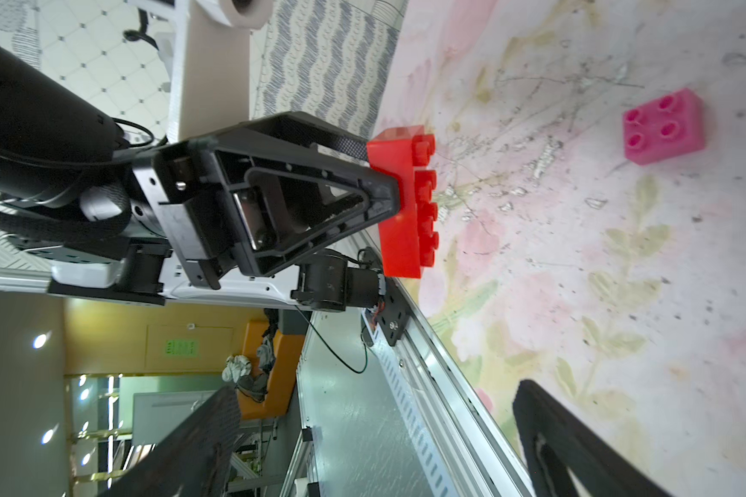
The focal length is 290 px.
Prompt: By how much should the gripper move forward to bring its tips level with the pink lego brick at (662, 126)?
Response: 11.9 cm

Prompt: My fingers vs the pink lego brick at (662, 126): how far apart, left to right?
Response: Right: 17.2 cm

